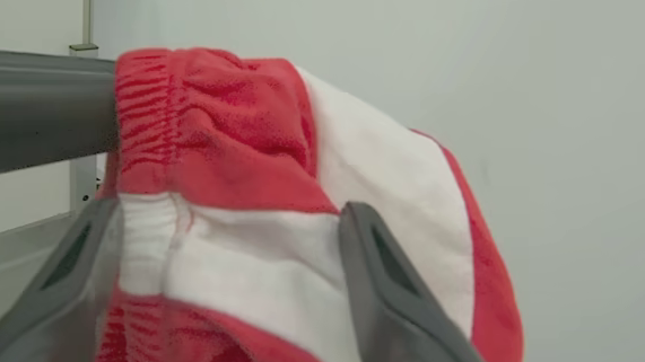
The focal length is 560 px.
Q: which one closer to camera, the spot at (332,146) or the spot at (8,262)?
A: The spot at (332,146)
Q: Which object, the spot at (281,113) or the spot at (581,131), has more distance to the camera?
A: The spot at (581,131)
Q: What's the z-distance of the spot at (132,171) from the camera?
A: Around 0.106 m
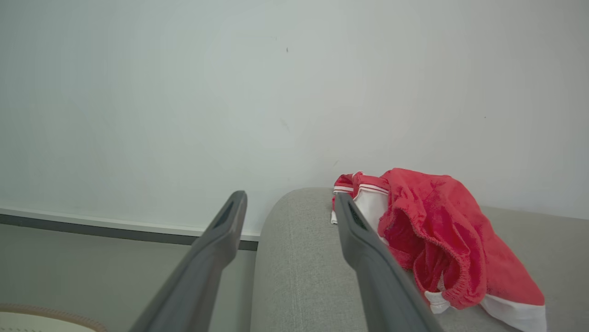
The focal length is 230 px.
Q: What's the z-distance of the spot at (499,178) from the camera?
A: Around 0.681 m
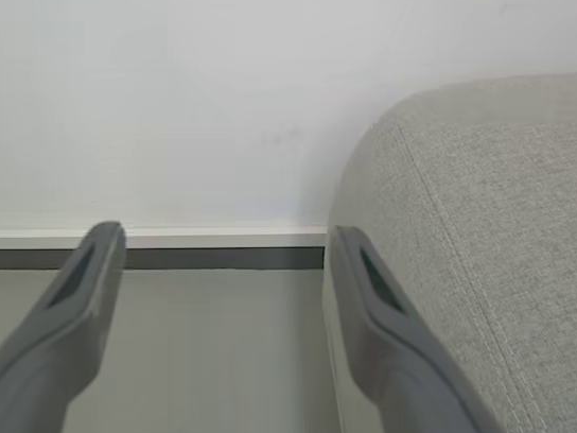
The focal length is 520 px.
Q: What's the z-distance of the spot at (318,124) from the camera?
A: Around 0.595 m
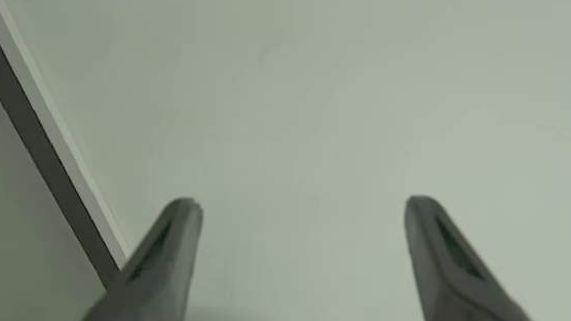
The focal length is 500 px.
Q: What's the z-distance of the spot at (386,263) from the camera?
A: Around 0.718 m
